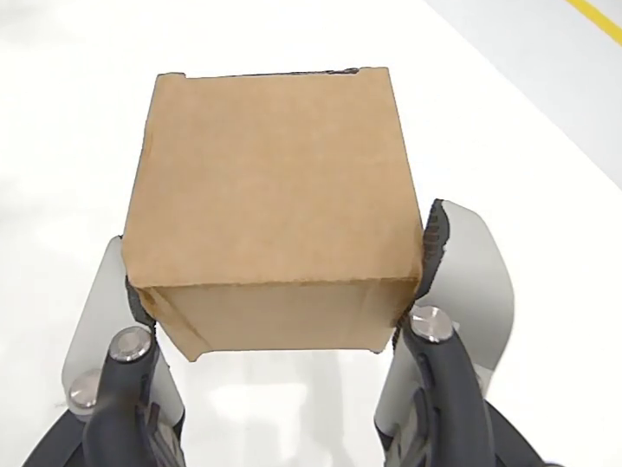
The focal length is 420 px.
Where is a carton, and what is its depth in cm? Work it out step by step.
Location: (274, 200)
Opposite edges: (126, 219), (419, 210)
Span in the image = √((419 − 126)² + (219 − 210)²) = 293 px
Real span ≈ 7.3 cm
Distance from the camera = focal length × real span ÷ span in the image = 420 × 7.3 ÷ 293 = 10.5 cm
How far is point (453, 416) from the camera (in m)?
0.072
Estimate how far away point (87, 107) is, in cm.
37.7
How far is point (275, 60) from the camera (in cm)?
42.4
